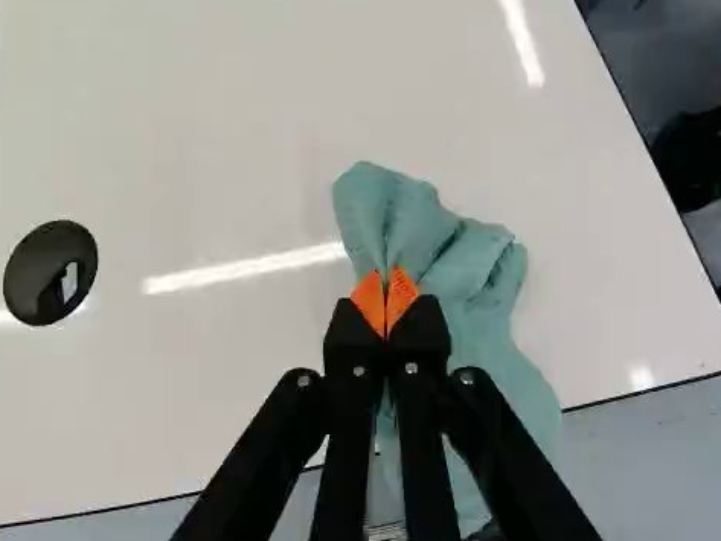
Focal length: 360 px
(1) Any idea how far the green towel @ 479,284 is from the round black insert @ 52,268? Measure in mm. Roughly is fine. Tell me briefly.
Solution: Estimated: 327 millimetres.
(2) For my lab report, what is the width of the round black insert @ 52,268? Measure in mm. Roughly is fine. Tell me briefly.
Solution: 82 millimetres
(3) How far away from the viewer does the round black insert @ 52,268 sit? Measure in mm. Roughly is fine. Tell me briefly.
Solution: 283 millimetres or so.
